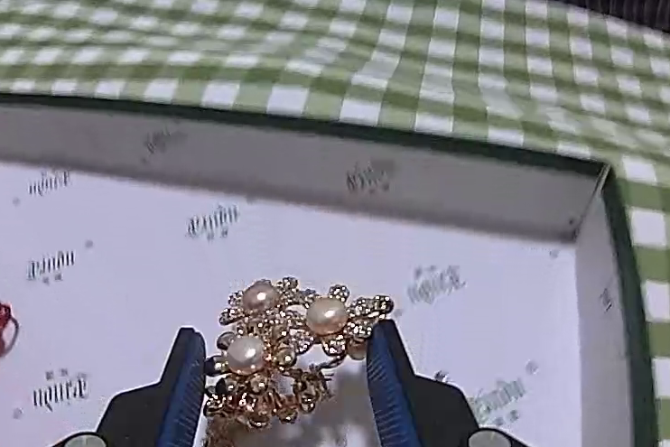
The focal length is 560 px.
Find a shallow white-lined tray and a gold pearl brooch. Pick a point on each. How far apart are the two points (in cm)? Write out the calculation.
Shallow white-lined tray: at (112, 224), depth ≈ 19.0 cm
Gold pearl brooch: at (278, 321), depth ≈ 13.0 cm
Offset across the image ≈ 6.3 cm
Depth offset = 19.0 - 13.0 = 6.0 cm
Total distance = sqrt(offset across the image^2 + depth offset^2) = sqrt(6.3^2 + 6.0^2) = 8.7 cm
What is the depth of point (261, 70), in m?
0.228
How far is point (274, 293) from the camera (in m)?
0.139
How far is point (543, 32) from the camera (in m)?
0.297
